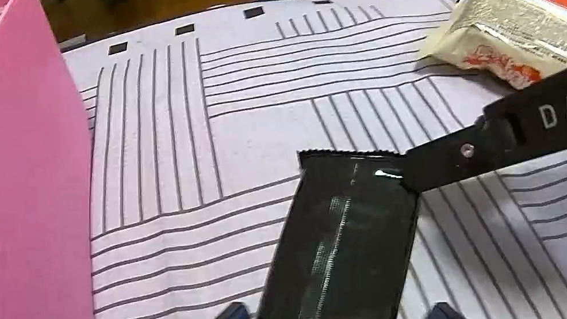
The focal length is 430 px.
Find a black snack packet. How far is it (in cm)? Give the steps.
Position in the image: (331, 297)
Edges: (269, 273), (398, 302)
Span in pixels = √((398 - 269)² + (302 - 273)²) = 132 px
Physical span ≈ 5.0 cm
Distance = focal length × physical span / span in pixels = 430 × 5.0 / 132 = 16.3 cm
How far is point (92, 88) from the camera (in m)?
0.256
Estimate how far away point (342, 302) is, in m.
0.154
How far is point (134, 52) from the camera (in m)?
0.282
